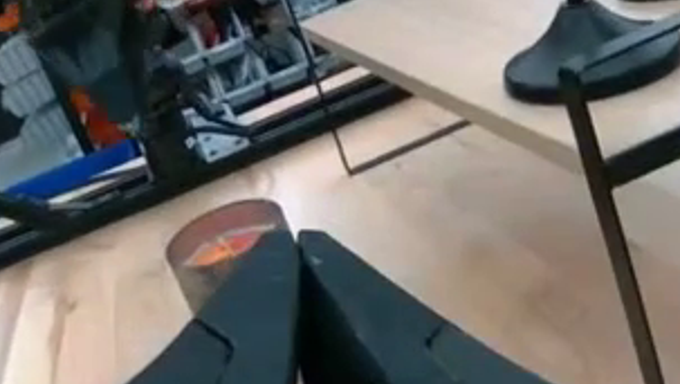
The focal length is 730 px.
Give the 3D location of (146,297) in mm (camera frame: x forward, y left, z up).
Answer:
(585, 159, -87)

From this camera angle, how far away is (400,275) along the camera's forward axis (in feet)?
1.66

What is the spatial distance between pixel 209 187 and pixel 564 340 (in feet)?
1.44

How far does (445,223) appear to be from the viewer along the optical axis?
1.803ft

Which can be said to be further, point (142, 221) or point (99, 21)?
point (142, 221)

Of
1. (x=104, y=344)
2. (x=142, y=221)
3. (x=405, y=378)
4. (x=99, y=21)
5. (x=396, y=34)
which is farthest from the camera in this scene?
(x=142, y=221)

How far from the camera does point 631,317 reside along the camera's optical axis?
0.28 metres

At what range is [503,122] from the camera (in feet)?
1.02

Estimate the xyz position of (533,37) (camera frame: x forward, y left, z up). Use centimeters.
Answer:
(38.7, -9.7, 8.0)

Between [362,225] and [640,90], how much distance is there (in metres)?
0.32

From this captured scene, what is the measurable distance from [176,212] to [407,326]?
0.67m

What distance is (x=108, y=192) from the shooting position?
792mm

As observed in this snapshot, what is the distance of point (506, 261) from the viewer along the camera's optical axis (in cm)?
48.6

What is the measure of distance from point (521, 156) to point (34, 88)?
2.52m

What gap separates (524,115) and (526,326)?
162 mm

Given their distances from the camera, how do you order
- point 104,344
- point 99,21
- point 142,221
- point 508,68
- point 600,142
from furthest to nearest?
point 142,221, point 104,344, point 99,21, point 508,68, point 600,142

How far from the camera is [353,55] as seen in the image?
490 mm

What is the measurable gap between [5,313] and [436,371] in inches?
26.08

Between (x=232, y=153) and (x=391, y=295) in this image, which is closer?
(x=391, y=295)

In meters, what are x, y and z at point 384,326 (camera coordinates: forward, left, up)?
(0.075, -0.004, -0.013)

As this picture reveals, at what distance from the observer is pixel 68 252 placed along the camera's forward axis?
0.72 m

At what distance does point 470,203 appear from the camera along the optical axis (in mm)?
561

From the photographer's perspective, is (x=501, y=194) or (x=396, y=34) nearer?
(x=396, y=34)
